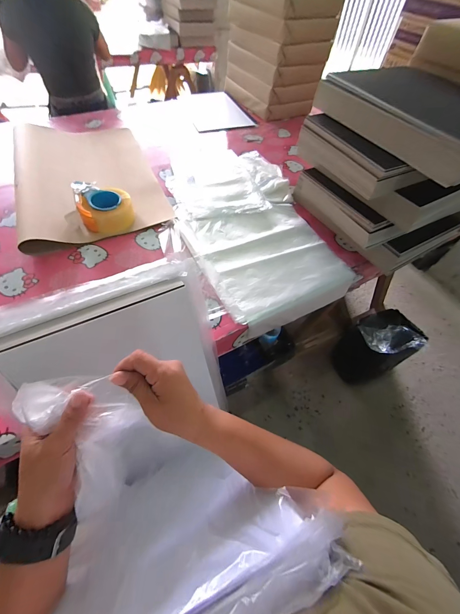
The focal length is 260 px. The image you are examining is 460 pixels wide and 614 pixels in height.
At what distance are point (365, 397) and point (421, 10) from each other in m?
1.928

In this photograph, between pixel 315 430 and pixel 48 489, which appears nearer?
pixel 48 489

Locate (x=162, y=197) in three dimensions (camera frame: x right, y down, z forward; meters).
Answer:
(-0.202, -0.325, 0.772)

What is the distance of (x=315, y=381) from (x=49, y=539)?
1.257 m

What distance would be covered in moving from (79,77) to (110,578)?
192.1 cm

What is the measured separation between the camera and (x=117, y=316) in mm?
414

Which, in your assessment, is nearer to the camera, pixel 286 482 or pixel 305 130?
pixel 286 482

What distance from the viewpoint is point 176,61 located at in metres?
1.776

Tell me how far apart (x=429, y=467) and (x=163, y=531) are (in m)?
1.388

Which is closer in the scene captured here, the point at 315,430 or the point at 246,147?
the point at 246,147

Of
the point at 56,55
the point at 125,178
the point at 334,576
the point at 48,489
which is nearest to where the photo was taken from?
the point at 334,576

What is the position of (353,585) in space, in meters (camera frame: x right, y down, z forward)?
(0.088, 0.198, 0.184)

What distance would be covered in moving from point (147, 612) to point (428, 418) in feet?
4.966

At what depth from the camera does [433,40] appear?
2.081 feet

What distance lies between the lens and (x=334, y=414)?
1.289 metres

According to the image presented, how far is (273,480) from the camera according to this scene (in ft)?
1.013

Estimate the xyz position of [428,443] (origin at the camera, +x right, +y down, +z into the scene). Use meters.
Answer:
(0.926, 0.635, 1.210)

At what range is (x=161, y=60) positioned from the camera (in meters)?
1.694

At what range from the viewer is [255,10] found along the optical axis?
37.88 inches

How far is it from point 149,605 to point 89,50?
1.913 m

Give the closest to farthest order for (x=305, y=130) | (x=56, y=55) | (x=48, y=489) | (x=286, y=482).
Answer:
(x=48, y=489)
(x=286, y=482)
(x=305, y=130)
(x=56, y=55)

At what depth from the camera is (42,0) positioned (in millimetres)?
1069

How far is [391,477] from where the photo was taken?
1.165 metres
